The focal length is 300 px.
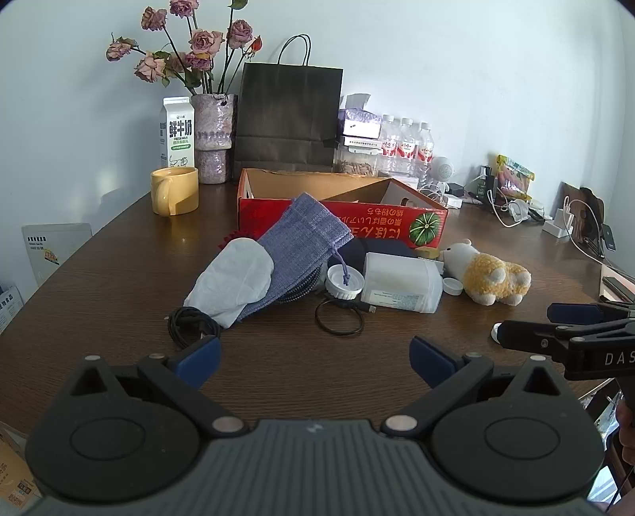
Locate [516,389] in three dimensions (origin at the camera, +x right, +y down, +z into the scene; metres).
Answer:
(0.058, 0.036, 0.066)

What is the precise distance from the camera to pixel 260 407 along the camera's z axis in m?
0.190

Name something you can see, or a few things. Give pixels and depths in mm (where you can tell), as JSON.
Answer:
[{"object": "black ring", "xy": [339, 318]}, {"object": "clear plastic container", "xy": [403, 288]}, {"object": "open red cardboard box", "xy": [376, 222], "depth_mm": 427}, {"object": "plush bear", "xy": [486, 274], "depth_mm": 309}, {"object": "purple knit pouch", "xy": [306, 246], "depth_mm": 293}, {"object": "pale cloth bag", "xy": [234, 282], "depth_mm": 282}]

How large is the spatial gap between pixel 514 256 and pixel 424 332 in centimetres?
37.5

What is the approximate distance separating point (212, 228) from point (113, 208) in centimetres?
62.6

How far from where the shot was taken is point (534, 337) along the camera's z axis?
137 mm

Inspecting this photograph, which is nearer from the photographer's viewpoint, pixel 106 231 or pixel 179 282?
pixel 179 282

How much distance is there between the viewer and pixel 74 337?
210 mm

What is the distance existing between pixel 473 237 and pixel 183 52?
2.732 feet

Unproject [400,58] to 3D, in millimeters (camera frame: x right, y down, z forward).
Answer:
(254, -617, 705)

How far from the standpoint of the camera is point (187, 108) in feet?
1.946

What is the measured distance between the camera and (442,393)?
0.071 metres

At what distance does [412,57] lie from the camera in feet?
2.307

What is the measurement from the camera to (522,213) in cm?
77.2

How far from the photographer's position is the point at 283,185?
59.8 cm

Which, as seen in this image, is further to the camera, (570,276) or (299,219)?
(570,276)

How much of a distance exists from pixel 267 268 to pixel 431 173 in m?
0.752

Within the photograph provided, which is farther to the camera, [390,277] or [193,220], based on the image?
[193,220]
